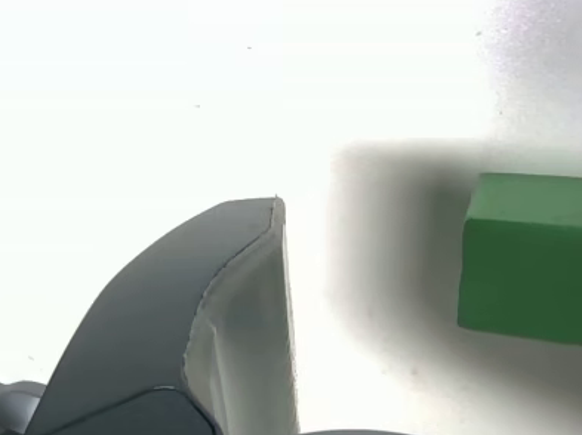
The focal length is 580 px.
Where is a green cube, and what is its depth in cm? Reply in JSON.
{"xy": [535, 258], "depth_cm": 16.8}
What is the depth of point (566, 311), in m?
0.171
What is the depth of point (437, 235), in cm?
21.8
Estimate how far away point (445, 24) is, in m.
0.184
